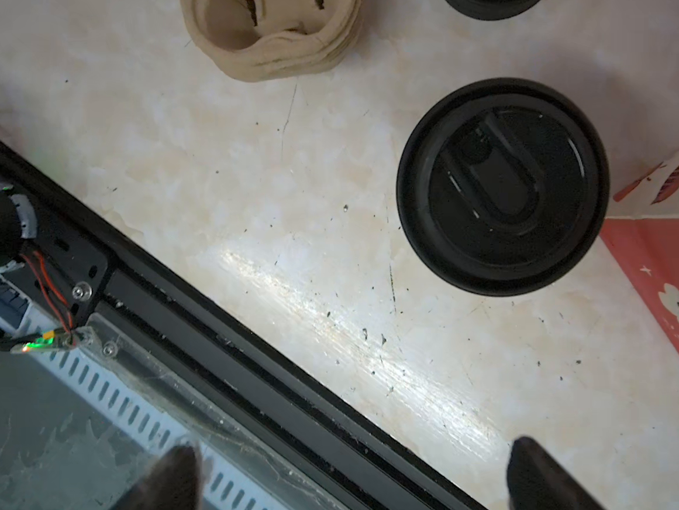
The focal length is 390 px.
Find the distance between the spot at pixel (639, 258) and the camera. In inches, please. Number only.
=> 8.8
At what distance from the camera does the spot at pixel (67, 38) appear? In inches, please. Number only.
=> 12.8
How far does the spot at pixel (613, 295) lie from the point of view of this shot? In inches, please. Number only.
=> 10.4
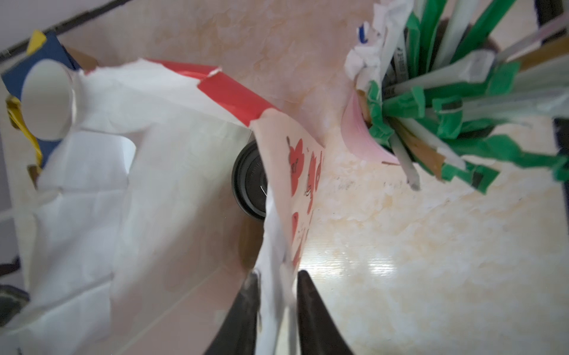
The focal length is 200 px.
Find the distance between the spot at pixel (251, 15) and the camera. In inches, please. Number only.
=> 13.6
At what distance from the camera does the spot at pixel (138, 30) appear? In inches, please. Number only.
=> 16.0
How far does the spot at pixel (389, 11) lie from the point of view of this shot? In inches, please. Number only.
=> 4.1
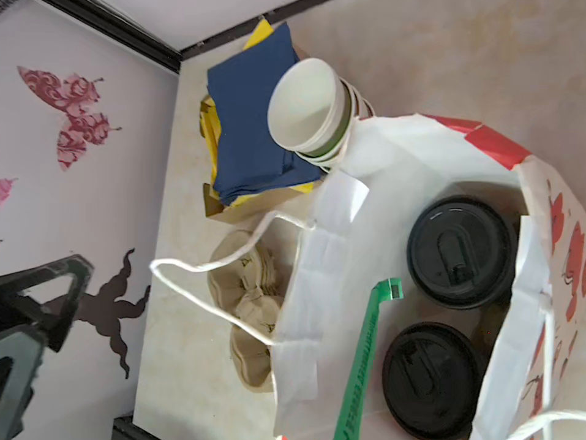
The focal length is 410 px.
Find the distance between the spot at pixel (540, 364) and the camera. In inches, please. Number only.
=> 7.1
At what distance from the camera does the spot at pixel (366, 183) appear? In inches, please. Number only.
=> 11.3
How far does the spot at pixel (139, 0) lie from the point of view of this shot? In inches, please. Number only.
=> 31.7
